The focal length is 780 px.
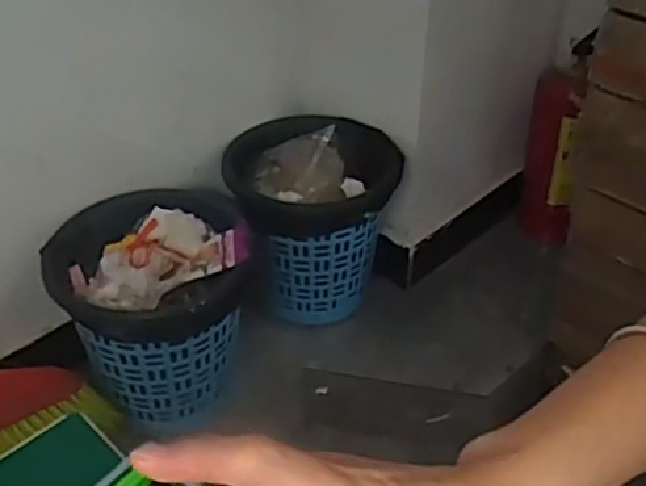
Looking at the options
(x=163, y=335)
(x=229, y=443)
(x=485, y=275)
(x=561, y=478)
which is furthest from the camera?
(x=485, y=275)

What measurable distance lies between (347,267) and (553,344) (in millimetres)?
347

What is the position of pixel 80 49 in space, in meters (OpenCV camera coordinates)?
(-0.320, -0.256, 1.021)

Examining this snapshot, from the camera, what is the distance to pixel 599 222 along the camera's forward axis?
1.085 meters

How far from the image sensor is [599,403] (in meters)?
0.321

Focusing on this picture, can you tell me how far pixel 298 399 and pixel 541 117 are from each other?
63.3 cm

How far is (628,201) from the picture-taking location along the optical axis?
101.3 cm

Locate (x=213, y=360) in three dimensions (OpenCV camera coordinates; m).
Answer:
(-0.151, 0.161, 1.081)

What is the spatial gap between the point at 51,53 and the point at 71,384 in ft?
1.428

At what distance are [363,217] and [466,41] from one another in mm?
304

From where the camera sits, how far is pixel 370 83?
4.161 feet

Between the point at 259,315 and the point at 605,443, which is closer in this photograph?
the point at 605,443

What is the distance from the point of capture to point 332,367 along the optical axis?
4.148 ft

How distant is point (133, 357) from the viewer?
1.024 metres

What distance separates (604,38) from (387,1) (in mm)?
286

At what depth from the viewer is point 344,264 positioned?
1236 millimetres

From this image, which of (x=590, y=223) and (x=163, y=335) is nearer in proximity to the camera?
(x=163, y=335)

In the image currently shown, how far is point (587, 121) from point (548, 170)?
432 mm

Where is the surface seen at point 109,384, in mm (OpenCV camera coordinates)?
(-297, 196, 1094)

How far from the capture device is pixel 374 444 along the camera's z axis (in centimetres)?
130.7

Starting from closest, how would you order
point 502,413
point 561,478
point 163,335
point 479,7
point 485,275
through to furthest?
point 561,478 → point 163,335 → point 479,7 → point 502,413 → point 485,275

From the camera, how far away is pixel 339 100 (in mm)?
1317
